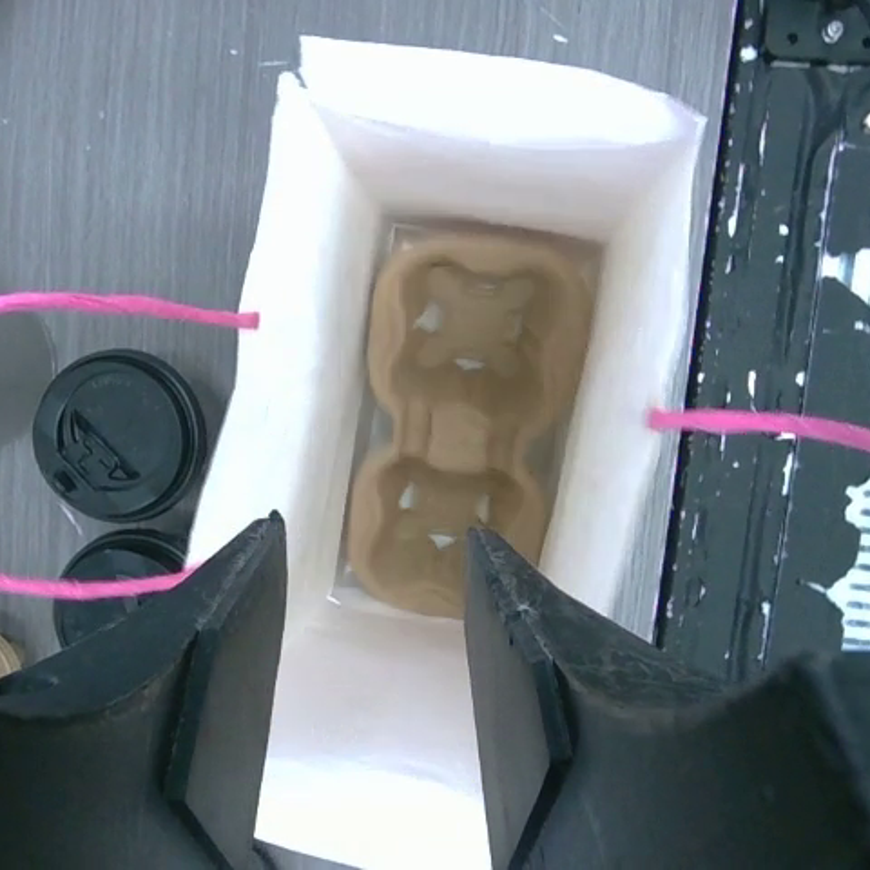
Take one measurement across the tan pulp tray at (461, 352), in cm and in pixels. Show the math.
True size ≈ 21.0 cm
Edge pixels: (448, 615), (489, 235)
Apparent size = sqrt((489 - 448)^2 + (615 - 235)^2) = 382 px
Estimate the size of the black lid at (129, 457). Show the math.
True size ≈ 8.7 cm
Edge pixels: (80, 359), (157, 513)
Apparent size = sqrt((157 - 80)^2 + (513 - 359)^2) = 172 px
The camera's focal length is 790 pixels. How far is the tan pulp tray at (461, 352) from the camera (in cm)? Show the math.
Depth = focal length * true size / apparent size = 790 * 21.0 / 382 = 43.4 cm
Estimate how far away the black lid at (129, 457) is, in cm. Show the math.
Depth = focal length * true size / apparent size = 790 * 8.7 / 172 = 40.0 cm
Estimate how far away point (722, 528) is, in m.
0.467
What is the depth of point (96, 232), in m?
0.493
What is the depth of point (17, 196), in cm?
49.7
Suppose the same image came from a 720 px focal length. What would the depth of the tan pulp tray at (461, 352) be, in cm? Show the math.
Depth = focal length * true size / apparent size = 720 * 21.0 / 382 = 39.6 cm
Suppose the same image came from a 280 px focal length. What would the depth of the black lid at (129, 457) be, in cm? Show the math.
Depth = focal length * true size / apparent size = 280 * 8.7 / 172 = 14.2 cm
